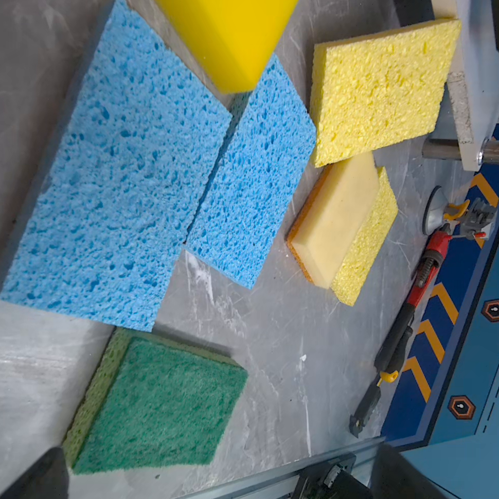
Q: Camera-wise, the yellow foam sponge seen at (379, 76) or the green sponge seen at (153, 415), which is closer?
A: green sponge
Q: Can you tell whether the yellow foam sponge seen at (379, 76) is broader than 5 cm?
A: yes
Q: Let me check the distance from the green sponge seen at (153, 415) to the yellow foam sponge seen at (379, 76). Give it in centimetres.
A: 26.2
